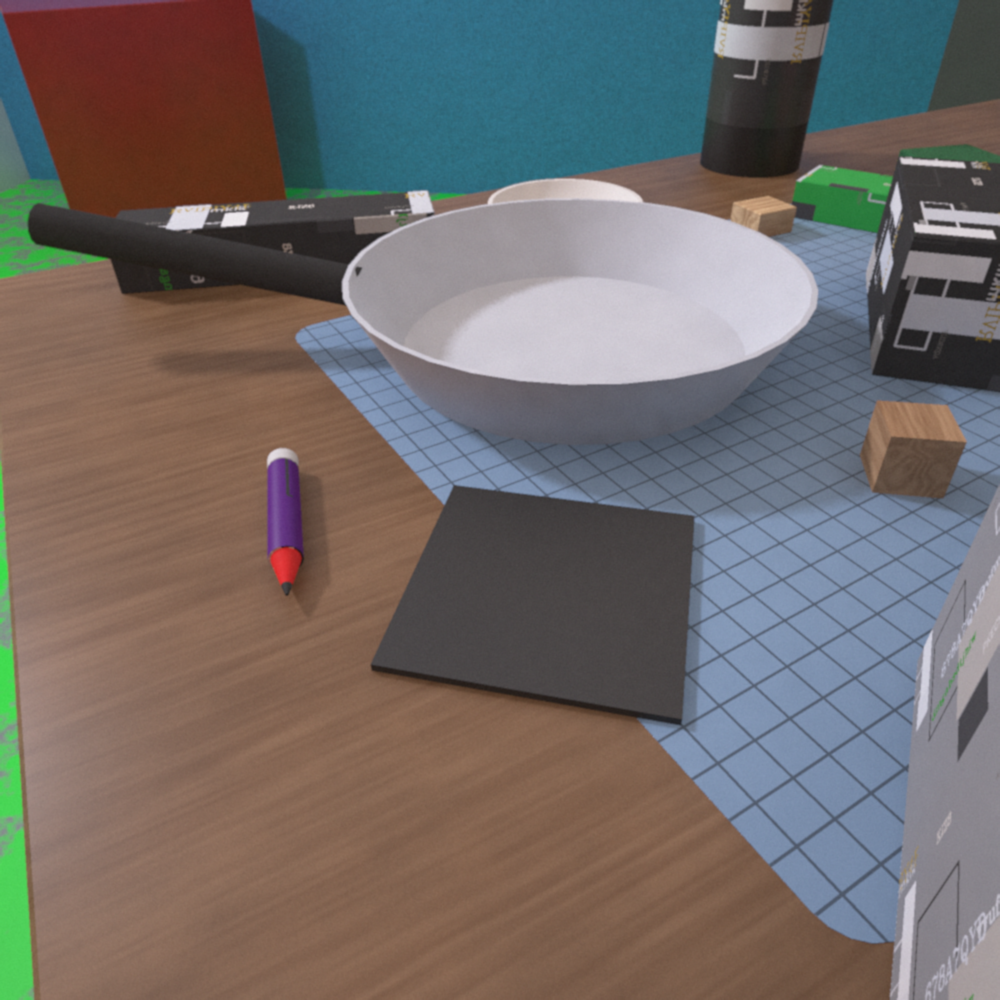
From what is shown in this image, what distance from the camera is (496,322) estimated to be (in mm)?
455

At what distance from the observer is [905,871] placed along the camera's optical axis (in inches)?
7.75

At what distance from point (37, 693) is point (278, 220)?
1.126 feet

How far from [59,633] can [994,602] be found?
28.5cm

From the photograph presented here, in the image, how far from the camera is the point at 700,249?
473mm

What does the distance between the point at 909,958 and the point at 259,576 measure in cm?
22.9

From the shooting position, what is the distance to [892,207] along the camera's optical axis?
450 mm

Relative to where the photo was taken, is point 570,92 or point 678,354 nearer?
point 678,354

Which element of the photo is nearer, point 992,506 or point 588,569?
point 992,506

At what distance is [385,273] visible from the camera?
1.456 feet

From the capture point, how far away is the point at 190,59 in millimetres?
2794

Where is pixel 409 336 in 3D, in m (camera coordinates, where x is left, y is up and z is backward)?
(0.051, 0.092, -0.443)

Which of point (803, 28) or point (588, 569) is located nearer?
point (588, 569)

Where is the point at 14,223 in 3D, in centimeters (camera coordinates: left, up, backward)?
(200.6, 114.2, -325.1)

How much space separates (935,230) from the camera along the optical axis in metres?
0.37

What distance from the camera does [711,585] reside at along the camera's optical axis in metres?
0.29

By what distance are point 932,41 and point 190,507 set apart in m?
3.47
